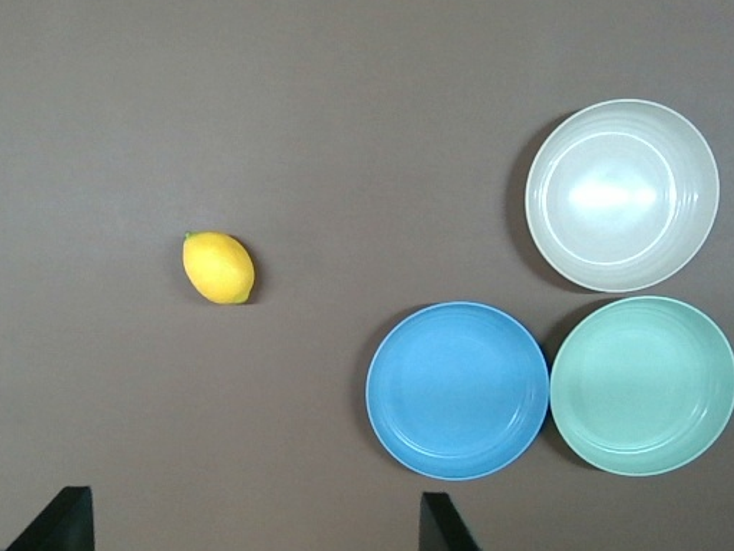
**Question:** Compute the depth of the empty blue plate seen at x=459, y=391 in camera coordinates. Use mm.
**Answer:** 619mm

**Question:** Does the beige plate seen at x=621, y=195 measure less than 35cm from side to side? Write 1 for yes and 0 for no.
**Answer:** 1

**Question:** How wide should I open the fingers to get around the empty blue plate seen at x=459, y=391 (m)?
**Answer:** 0.198m

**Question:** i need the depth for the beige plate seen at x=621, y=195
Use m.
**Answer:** 0.587m

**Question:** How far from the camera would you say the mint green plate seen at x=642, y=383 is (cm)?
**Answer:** 60.7cm

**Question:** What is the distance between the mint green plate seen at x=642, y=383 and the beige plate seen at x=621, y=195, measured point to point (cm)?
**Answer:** 20.7cm

